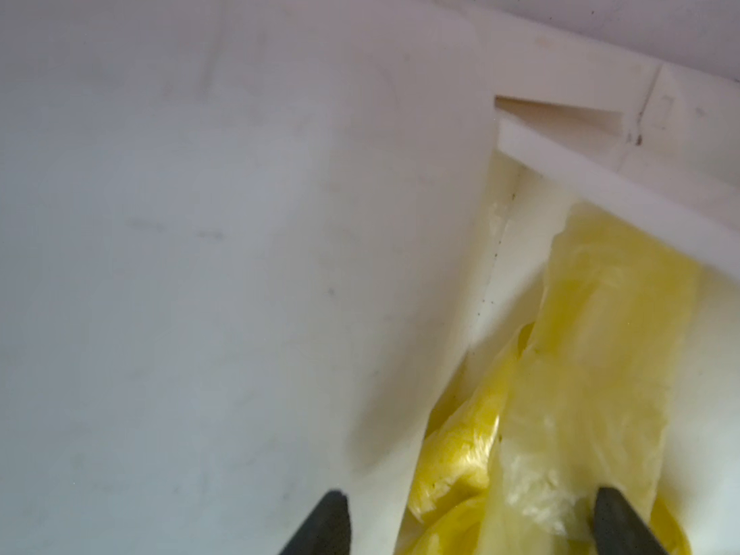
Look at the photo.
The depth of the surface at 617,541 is 7.4 cm.
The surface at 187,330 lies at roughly 7.5 cm from the camera.
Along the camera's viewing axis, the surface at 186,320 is 7.5 cm out.
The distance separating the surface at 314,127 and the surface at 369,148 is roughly 1.0 cm.
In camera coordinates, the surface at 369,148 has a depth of 7.6 cm.
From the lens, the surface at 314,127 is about 7.0 cm away.
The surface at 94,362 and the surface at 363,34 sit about 5.7 cm from each other.
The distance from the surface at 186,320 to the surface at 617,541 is 7.8 cm.
